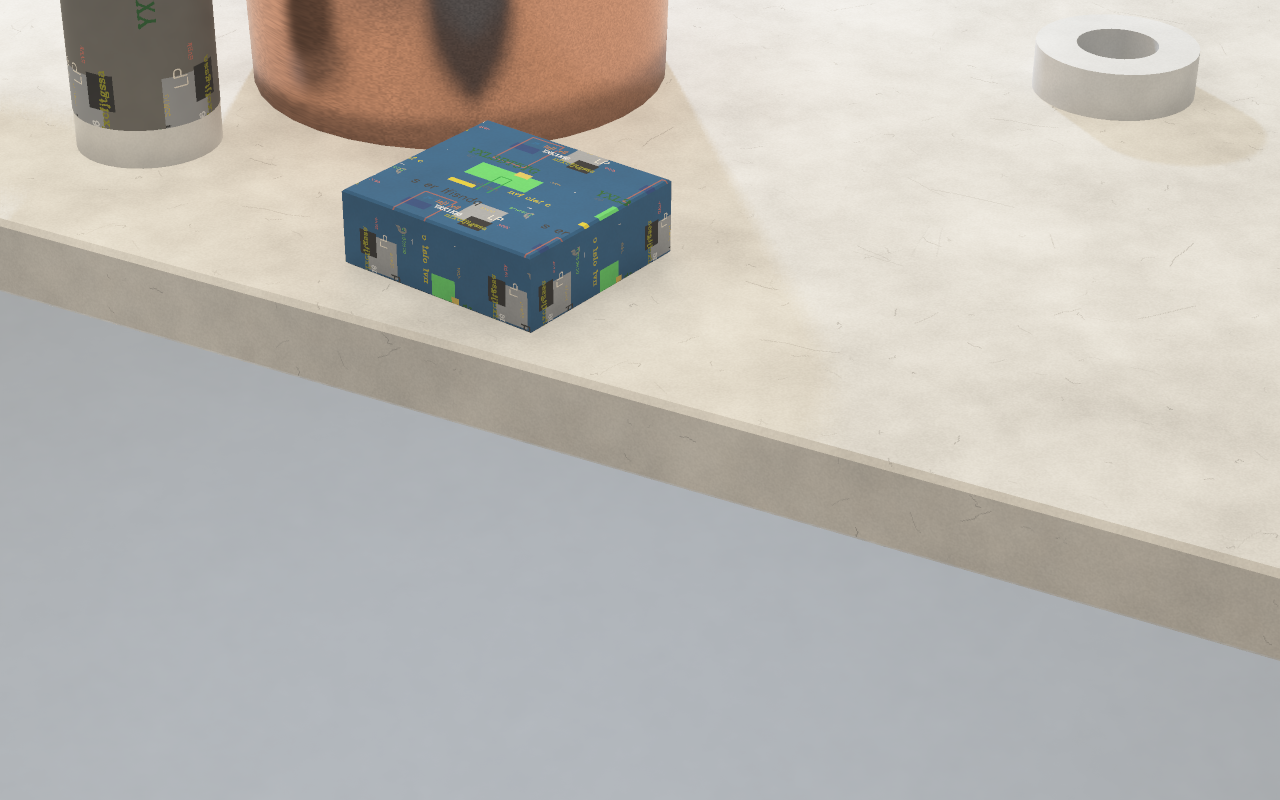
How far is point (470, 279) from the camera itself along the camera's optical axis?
2.638 ft

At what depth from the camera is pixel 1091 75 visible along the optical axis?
94.5 cm

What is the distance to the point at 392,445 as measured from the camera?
2309 millimetres

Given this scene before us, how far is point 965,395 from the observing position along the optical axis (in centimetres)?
76.5

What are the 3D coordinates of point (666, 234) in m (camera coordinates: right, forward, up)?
(0.009, 0.843, 0.056)

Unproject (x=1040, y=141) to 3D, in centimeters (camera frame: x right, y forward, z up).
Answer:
(15.1, 93.3, 9.8)

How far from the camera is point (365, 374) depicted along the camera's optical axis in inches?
32.04

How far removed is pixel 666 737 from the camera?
75.98 inches

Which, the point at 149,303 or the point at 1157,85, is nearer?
the point at 149,303

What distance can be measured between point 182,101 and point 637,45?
17.3cm

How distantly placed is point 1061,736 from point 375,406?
77.3cm

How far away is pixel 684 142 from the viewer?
0.929m

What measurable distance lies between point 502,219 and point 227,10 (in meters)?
0.290

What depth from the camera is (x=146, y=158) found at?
0.903 meters

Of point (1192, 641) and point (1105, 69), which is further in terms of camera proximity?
point (1192, 641)

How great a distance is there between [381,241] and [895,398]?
0.602 ft

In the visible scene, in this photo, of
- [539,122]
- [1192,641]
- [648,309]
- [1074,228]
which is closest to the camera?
[648,309]
